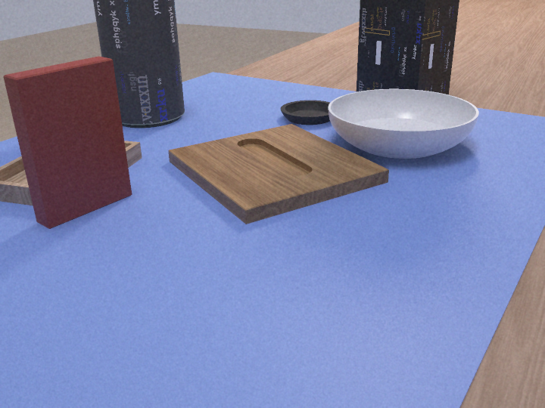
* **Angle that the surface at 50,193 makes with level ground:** 90°
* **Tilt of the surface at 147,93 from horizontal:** 90°
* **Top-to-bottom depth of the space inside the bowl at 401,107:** 2 centimeters
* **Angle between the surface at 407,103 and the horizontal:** 63°
